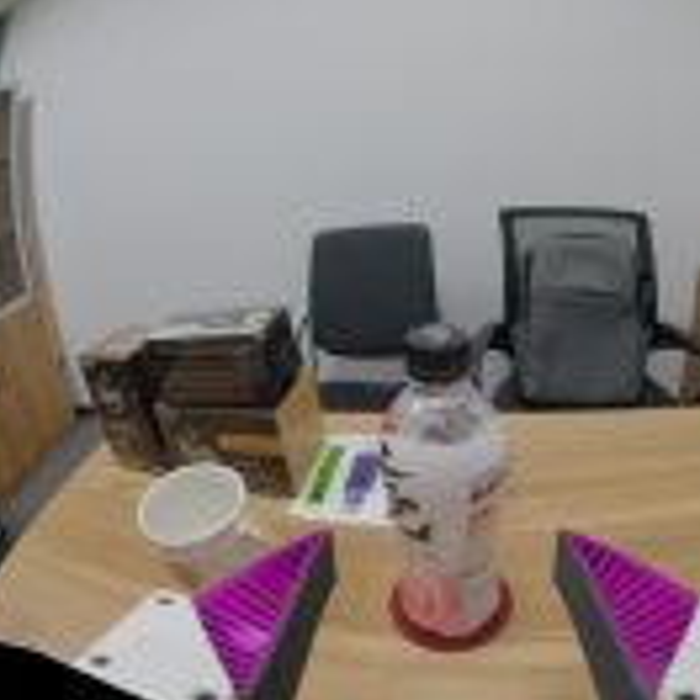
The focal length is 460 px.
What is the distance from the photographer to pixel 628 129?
1.214m

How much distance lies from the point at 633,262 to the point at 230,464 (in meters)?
1.007

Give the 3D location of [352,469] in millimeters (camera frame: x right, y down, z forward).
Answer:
(0, 122, 469)

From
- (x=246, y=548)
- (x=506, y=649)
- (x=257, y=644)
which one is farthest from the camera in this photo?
(x=246, y=548)

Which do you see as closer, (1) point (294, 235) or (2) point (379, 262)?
(2) point (379, 262)

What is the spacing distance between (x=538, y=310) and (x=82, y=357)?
36.45 inches

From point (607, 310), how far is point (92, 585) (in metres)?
1.096

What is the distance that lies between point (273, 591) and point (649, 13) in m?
1.812

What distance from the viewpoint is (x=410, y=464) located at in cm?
20.8

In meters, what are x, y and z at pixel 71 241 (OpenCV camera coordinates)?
(-1.385, -0.519, 1.891)

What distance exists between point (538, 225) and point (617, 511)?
3.134 feet

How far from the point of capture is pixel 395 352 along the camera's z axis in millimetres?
1373

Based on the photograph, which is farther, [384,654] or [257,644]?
[384,654]

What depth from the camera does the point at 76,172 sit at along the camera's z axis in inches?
68.70

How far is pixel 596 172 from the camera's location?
1.306 meters

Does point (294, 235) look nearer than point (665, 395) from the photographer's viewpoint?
No

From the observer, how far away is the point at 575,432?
462 millimetres

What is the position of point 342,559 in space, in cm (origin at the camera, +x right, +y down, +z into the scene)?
(-1.3, 17.1, 35.7)

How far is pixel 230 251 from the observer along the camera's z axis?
173.4 centimetres

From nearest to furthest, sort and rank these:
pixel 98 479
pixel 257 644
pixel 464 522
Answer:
pixel 257 644
pixel 464 522
pixel 98 479

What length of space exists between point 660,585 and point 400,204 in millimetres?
1539

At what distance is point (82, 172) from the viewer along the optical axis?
5.709ft

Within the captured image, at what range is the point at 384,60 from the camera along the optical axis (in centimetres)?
132.8
